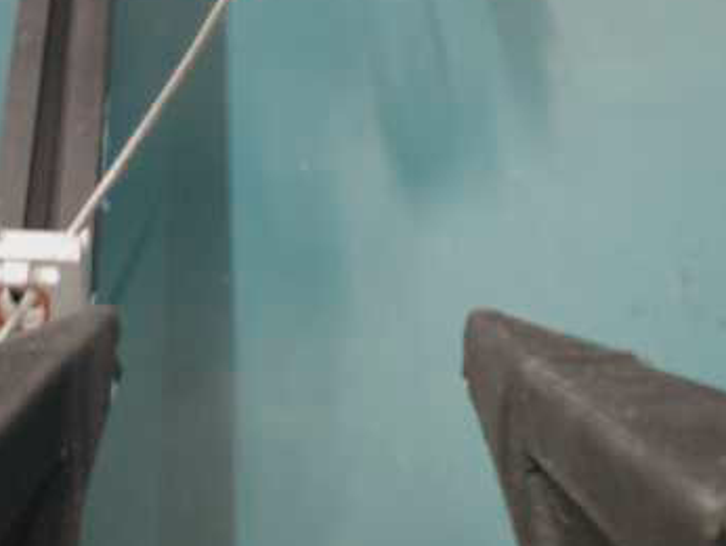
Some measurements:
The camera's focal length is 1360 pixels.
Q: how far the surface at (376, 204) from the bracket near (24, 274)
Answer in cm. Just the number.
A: 12.2
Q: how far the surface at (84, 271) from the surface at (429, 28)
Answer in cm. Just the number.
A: 17.2
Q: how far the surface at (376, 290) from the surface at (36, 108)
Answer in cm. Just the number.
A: 8.2
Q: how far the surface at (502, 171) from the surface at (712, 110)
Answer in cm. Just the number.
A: 6.4
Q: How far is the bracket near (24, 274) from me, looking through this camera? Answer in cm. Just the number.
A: 20.4
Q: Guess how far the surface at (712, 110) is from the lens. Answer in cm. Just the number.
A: 35.2
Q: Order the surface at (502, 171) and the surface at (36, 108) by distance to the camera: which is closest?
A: surface at (36, 108)
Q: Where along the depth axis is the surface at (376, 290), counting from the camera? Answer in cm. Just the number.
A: 29.5
